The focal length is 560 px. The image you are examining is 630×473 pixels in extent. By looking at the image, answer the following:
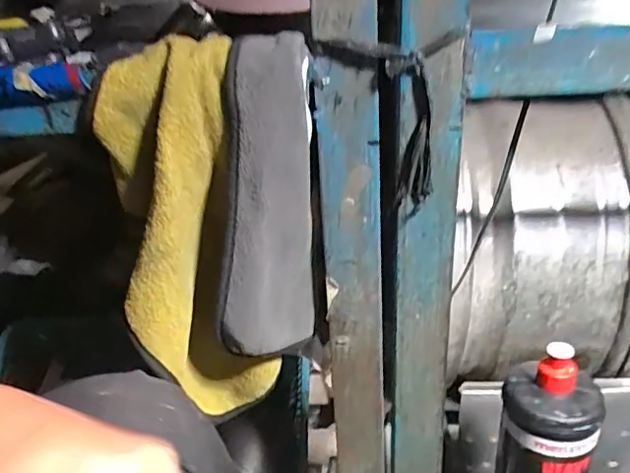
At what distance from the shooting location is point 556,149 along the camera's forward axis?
668 millimetres

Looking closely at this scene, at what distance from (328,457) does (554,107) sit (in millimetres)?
565

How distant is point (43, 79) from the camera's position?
1.280 ft

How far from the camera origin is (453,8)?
44.8 cm

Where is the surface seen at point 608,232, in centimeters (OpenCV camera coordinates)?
(33.8, -0.5, 64.1)

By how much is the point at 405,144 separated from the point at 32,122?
27.8 cm

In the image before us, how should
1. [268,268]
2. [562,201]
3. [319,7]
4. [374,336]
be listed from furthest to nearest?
[562,201] → [374,336] → [268,268] → [319,7]

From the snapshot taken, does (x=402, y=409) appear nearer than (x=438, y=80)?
No

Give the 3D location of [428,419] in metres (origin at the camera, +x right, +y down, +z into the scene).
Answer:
(0.103, 0.165, 0.503)

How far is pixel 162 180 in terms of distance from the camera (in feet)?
1.248

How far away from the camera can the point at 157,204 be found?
15.20 inches

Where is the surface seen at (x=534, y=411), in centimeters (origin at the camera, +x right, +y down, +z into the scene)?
(18.2, 14.6, 46.4)

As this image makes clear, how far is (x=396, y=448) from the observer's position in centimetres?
53.3

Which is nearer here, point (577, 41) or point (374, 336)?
point (577, 41)

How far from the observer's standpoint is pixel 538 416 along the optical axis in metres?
0.462

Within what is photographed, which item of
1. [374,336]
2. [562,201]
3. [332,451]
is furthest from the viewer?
[332,451]

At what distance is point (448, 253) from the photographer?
446 mm

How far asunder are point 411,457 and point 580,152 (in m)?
0.404

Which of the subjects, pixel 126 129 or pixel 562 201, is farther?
pixel 562 201

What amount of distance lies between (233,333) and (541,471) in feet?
0.949

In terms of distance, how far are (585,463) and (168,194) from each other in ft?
1.343

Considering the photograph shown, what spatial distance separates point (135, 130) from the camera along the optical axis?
0.400 metres

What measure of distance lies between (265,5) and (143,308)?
0.319 meters
